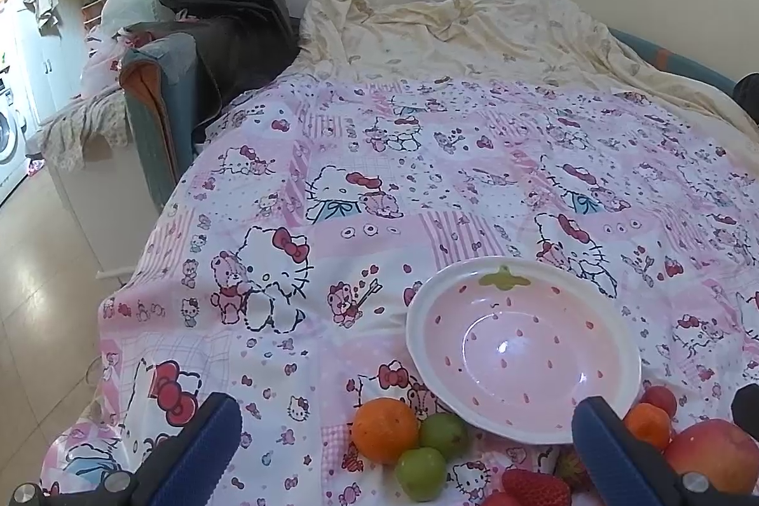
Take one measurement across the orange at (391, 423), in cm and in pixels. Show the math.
Actual size ≈ 4.4 cm
Opposite edges: (357, 450), (411, 408)
Apparent size = √((411 - 357)² + (450 - 408)²) = 68 px
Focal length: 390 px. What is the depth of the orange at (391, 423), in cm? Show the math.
Depth = focal length · actual size / apparent size = 390 · 4.4 / 68 = 25.2 cm
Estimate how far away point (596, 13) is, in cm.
125.6
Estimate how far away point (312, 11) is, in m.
1.14
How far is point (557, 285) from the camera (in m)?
0.36
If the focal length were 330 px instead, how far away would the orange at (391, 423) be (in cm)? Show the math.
Depth = focal length · actual size / apparent size = 330 · 4.4 / 68 = 21.4 cm
